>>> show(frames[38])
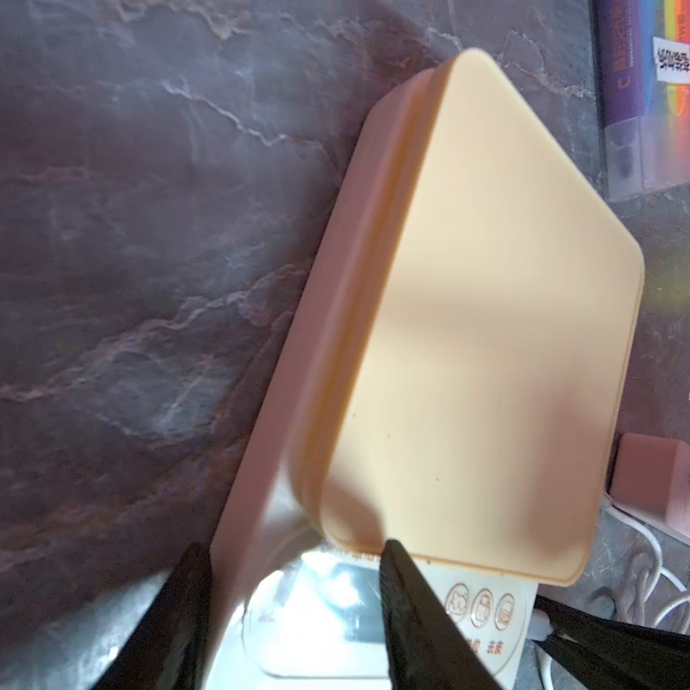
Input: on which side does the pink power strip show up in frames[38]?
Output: right
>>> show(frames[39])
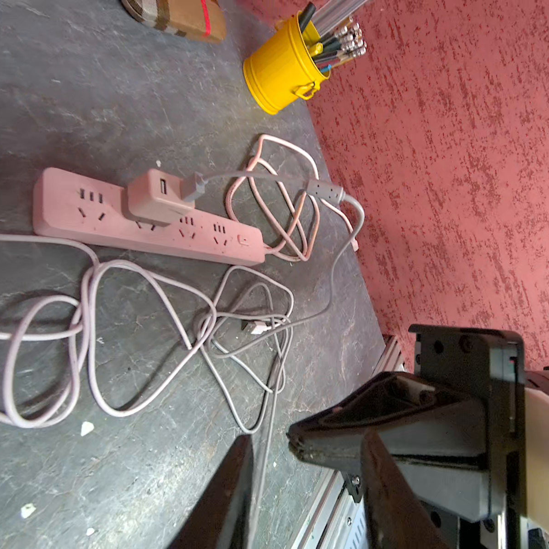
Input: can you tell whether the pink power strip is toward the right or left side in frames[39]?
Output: left
